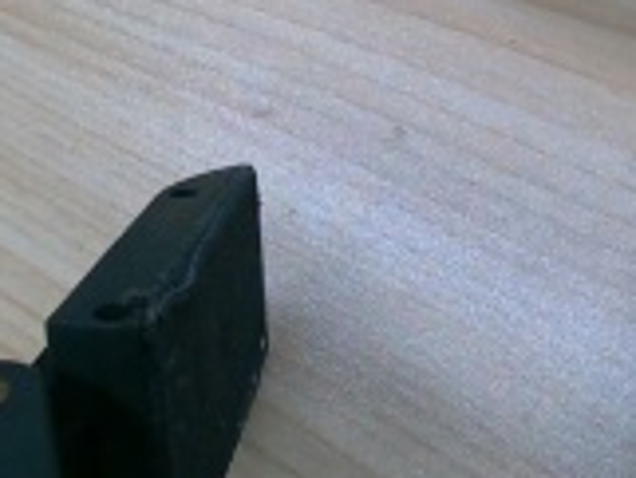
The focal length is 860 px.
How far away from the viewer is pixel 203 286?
2.99 inches

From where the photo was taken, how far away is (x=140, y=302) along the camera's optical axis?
0.068m

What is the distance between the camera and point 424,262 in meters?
0.111

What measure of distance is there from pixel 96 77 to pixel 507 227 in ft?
0.210

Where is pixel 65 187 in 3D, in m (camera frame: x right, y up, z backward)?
(-0.034, 0.007, -0.122)

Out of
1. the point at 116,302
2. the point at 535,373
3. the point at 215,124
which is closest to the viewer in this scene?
the point at 116,302

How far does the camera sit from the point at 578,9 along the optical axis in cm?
12.7

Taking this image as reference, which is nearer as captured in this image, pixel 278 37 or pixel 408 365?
pixel 408 365

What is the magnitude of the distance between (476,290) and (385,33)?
4.4 centimetres

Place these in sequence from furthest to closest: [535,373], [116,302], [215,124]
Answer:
[215,124] > [535,373] > [116,302]

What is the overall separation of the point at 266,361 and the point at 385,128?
1.44 inches

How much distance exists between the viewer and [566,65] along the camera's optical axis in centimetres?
12.2

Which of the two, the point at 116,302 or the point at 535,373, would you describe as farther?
the point at 535,373

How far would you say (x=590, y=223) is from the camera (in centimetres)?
11.0

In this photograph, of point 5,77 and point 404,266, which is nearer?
point 404,266

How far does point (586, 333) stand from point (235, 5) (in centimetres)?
7.3

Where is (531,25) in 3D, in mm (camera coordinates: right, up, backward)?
(32, 32, -126)

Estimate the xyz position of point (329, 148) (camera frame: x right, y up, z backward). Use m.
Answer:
(0.002, 0.013, -0.120)

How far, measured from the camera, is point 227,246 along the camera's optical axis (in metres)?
0.083

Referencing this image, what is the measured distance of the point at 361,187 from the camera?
0.117m

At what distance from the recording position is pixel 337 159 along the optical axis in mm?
119

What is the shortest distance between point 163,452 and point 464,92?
0.073 meters

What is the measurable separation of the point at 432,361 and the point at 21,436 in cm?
5.4
